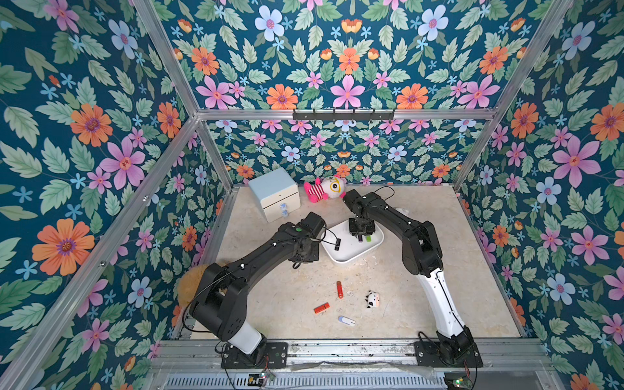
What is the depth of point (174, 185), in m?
0.86
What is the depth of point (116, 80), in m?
0.63
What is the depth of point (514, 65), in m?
0.83
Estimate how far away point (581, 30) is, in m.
0.65
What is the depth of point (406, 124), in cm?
101.0
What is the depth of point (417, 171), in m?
1.21
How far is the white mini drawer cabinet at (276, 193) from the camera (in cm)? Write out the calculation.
True size: about 20.1 cm
Edges: (266, 173), (287, 213)
Apparent size = sqrt((287 - 266)^2 + (213 - 173)^2) = 45 px
Focal length: about 240 px
Distance from the camera = focal length * true size / apparent size = 240 * 20.1 / 45 = 107.2 cm
